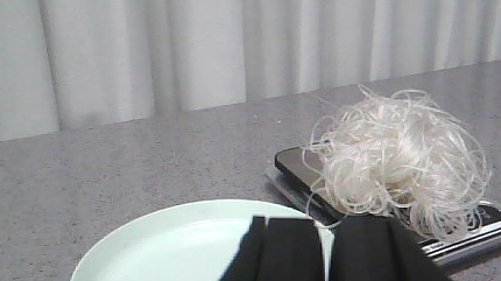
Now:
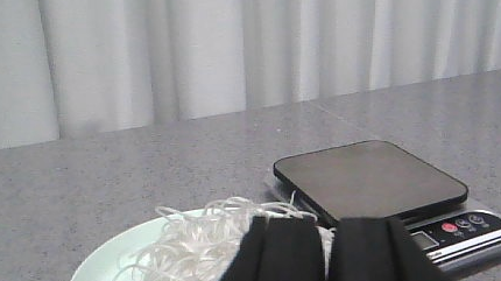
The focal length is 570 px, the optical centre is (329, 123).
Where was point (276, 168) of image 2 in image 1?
[277, 160]
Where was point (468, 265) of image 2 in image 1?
[470, 256]
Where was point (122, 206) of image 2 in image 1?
[123, 199]
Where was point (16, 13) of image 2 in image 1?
[15, 5]
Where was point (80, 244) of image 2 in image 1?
[82, 236]
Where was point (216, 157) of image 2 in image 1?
[216, 150]
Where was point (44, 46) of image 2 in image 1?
[43, 38]
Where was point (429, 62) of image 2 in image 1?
[429, 53]
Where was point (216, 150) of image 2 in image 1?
[216, 143]
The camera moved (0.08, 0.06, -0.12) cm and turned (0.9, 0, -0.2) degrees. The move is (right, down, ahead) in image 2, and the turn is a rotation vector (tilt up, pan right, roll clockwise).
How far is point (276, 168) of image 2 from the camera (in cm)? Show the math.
In image 1: (277, 160)
Lens distortion: small
Without the rotation = (277, 160) rotated by (-0.9, 0, 0.2) degrees = (277, 169)
Parallax in x = 277 - 276 = 1 px, too small to triangulate
Estimated depth ≈ 53.6 cm
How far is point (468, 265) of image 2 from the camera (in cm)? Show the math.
In image 1: (470, 256)
Lens distortion: small
Without the rotation = (470, 256) rotated by (-0.9, 0, 0.2) degrees = (470, 266)
Parallax in x = 470 - 468 = 2 px, too small to triangulate
Estimated depth ≈ 43.7 cm
